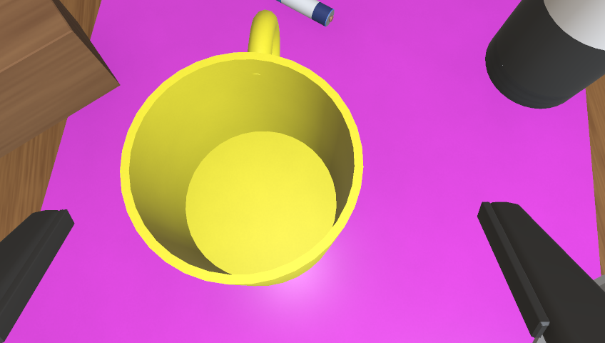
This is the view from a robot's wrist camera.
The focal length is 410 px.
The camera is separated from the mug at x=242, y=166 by 8.4 inches.
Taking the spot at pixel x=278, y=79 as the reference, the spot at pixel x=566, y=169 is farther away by 2.2 inches.
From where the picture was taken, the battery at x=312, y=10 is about 9.2 inches away.
